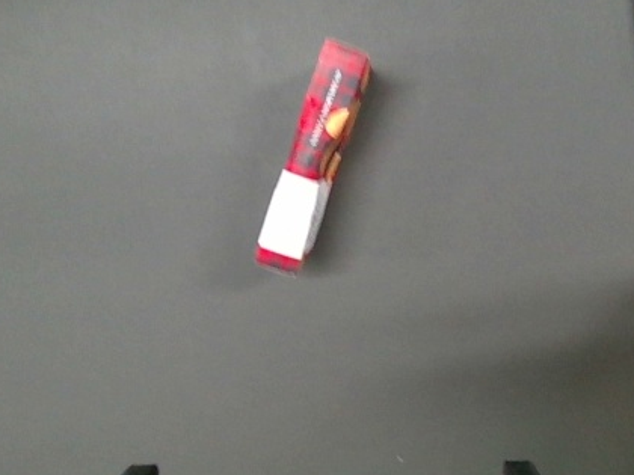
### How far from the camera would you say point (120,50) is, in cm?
63.6 cm

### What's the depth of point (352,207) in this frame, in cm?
63.4 cm

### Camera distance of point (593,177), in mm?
600 mm

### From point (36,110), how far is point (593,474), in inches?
29.4 in

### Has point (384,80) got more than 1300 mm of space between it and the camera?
no

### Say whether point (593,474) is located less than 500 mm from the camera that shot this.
no

